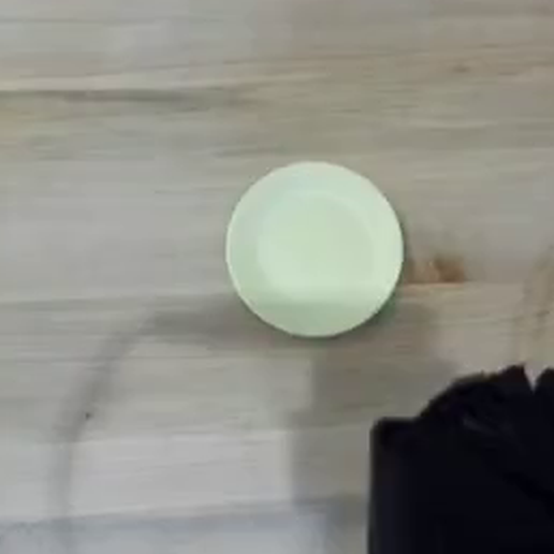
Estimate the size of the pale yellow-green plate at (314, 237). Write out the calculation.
Physical size ≈ 11.5 cm
Opposite edges: (226, 249), (402, 249)
Size in pixels = 402 - 226 = 176 px
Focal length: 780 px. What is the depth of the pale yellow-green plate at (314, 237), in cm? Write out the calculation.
Distance from the camera = focal length × physical size / size in pixels = 780 × 11.5 / 176 = 51.0 cm
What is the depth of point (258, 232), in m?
0.512
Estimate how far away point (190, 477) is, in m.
0.503
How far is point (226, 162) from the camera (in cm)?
51.6
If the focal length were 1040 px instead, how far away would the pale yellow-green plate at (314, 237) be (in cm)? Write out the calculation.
Distance from the camera = focal length × physical size / size in pixels = 1040 × 11.5 / 176 = 68.0 cm
